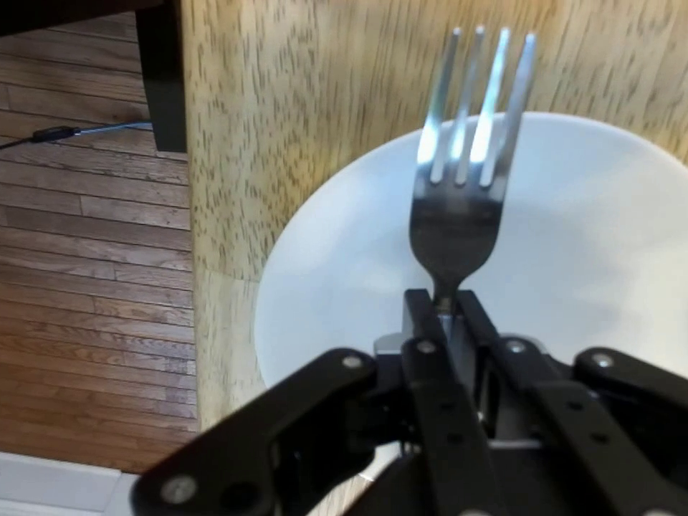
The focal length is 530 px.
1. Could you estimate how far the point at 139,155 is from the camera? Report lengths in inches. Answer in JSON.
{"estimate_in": 47}
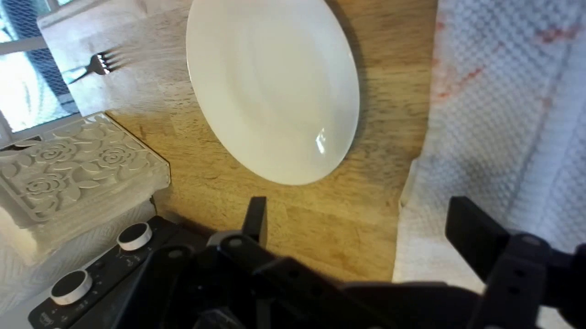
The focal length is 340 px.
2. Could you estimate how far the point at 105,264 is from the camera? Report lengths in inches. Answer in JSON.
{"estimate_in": 17}
